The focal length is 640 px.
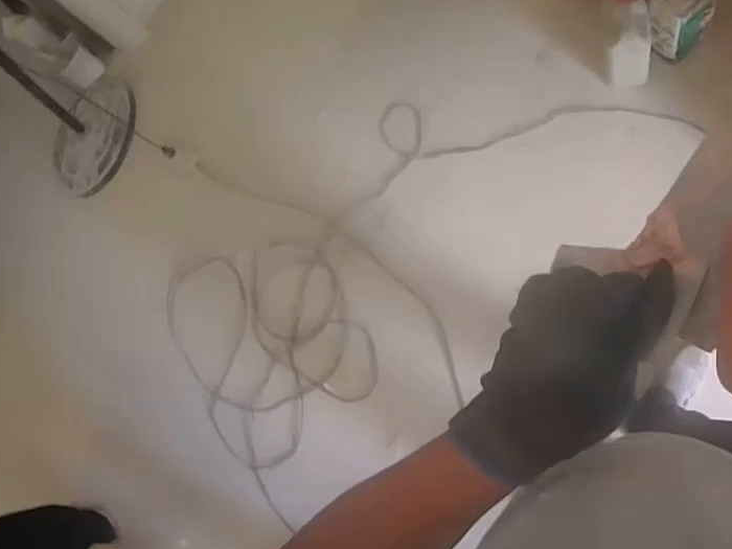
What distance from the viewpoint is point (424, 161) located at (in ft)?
5.081

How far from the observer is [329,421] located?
1.533m

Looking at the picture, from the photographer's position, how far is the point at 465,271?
4.847 feet

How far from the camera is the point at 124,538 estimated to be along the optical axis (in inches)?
67.01

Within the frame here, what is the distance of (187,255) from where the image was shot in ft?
5.821

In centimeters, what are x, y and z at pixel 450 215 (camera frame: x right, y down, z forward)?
(20.1, -13.9, 150.6)

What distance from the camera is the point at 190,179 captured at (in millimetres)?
1811

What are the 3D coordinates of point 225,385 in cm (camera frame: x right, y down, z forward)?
(-38.9, 28.3, 166.2)

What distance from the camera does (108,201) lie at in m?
1.942

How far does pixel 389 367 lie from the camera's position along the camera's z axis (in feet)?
4.926

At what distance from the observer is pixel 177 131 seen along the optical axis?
184.4 cm
